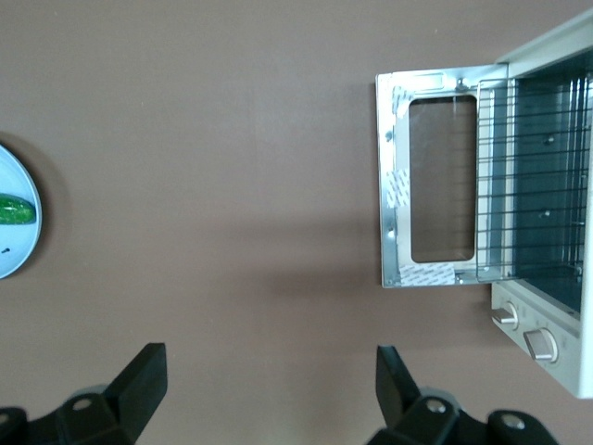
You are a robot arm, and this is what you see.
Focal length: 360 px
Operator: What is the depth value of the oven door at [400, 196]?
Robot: Its depth is about 48.5 centimeters.
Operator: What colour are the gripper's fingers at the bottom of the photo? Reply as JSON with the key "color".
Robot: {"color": "black"}
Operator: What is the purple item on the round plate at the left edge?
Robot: The item is green, not purple.
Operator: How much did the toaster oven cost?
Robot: The photo can't show its price.
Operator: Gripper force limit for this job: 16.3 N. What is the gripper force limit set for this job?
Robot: 16.3 N
